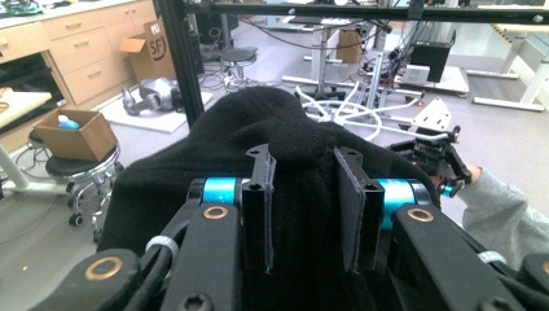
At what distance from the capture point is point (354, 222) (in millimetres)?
82

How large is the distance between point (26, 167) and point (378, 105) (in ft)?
8.943

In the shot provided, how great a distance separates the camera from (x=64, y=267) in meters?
1.342

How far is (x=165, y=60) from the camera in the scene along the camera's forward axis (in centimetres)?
291.3

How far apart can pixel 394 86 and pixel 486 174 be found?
8.060 ft

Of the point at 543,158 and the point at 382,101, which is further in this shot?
the point at 382,101

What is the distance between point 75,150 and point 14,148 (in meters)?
1.430

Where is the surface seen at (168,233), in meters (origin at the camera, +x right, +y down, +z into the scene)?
(-0.026, 0.019, 0.069)

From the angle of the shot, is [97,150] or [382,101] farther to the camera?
[382,101]

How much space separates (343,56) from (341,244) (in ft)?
12.070

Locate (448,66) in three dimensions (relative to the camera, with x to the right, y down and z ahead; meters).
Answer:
(1.910, -0.976, 3.065)

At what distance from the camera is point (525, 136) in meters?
2.067

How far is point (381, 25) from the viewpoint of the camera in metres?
1.706

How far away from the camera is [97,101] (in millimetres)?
2719

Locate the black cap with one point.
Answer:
(259,136)

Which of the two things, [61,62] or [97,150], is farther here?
[61,62]

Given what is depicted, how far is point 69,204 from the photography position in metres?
1.613

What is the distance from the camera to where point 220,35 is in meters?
3.732
